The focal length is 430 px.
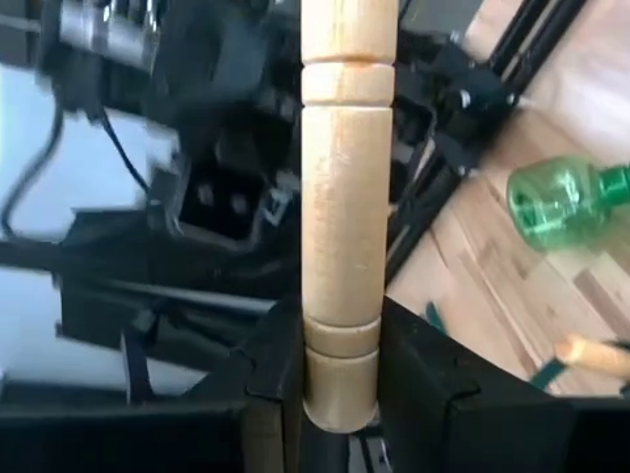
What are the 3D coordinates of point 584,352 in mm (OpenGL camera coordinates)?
(147, -63, -234)

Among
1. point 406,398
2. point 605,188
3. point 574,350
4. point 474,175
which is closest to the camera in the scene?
point 406,398

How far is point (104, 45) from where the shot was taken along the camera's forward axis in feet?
0.569

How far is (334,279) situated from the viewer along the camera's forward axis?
8.5 centimetres

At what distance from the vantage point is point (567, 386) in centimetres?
42.1

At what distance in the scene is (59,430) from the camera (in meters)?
0.033

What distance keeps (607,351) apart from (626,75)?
0.316 meters

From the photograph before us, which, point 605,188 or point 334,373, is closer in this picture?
point 334,373

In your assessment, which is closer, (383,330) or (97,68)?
(383,330)

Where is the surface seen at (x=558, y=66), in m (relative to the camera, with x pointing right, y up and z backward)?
(0.281, 0.197, -0.495)

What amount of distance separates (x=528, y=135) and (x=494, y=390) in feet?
1.753

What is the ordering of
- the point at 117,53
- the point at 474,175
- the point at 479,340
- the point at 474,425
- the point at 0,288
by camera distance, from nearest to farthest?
the point at 474,425 < the point at 117,53 < the point at 479,340 < the point at 474,175 < the point at 0,288

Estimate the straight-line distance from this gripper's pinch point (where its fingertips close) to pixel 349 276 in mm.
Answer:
27

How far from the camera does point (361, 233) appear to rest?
8.2 centimetres

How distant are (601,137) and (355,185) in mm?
460

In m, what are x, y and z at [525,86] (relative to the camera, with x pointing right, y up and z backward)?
(0.260, 0.186, -0.530)

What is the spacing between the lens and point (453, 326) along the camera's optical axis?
23.30 inches

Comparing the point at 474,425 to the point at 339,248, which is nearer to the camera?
the point at 474,425

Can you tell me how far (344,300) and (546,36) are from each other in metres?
0.553

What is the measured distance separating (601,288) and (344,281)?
16.63 inches

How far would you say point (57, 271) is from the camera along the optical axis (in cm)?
61.1

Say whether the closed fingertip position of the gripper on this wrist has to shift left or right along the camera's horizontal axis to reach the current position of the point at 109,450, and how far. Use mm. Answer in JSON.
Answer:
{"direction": "left", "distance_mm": 24}

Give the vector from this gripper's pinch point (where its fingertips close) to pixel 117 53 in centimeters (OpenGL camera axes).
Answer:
(-9.1, 9.6, -6.6)

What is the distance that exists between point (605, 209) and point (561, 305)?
4.46 inches

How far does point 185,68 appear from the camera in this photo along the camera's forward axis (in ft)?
0.591

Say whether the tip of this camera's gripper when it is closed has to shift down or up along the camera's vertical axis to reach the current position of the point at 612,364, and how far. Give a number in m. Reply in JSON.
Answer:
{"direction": "down", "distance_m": 0.053}

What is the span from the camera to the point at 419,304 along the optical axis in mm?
669
